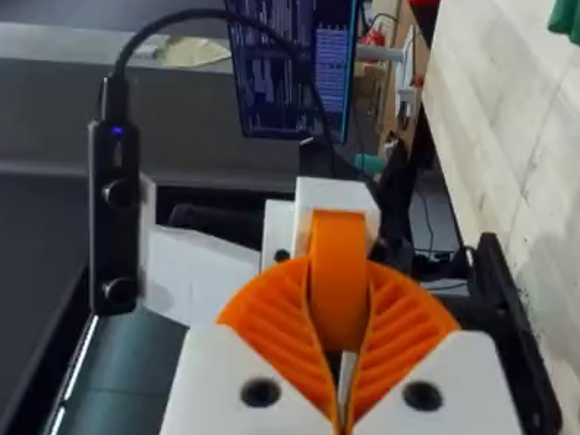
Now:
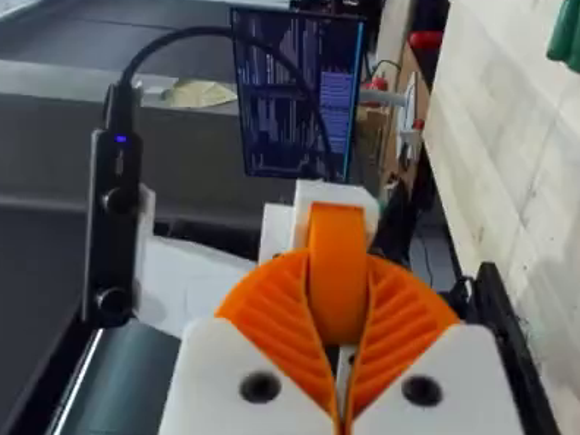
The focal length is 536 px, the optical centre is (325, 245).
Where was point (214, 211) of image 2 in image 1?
[213, 173]
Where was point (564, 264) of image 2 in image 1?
[565, 240]
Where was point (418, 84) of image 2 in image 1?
[416, 39]
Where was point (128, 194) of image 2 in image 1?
[128, 188]
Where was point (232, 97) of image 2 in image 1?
[225, 54]
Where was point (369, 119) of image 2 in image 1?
[367, 74]
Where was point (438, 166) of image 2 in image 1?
[437, 129]
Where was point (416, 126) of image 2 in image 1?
[415, 84]
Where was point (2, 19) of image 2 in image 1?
out of view
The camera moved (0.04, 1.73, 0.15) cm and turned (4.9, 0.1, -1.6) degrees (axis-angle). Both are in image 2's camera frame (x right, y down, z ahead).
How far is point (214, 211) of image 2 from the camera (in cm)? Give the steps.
Same point in image 1: (213, 173)
Lens distortion: small
Without the rotation = (213, 173) rotated by (-4.9, -0.1, 1.6) degrees = (214, 216)
Shift in y = 216 - 211 = 5 px, too small to triangulate
Depth by eye ~ 214.4 cm
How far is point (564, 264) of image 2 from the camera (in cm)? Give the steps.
Same point in image 1: (565, 240)
Lens distortion: small
Without the rotation = (565, 240) rotated by (-4.9, -0.1, 1.6) degrees = (564, 293)
Shift in y = 293 - 264 = 29 px
Pixels from centre = 293 - 245 = 48 px
Depth = (focal length * move down - pixels from centre * move ahead) / shift = (536 * 1.73 - 48 * 0.15) / 29 = (927.28 - 7.2) / 29 = 920.08 / 29 = 31.7 cm
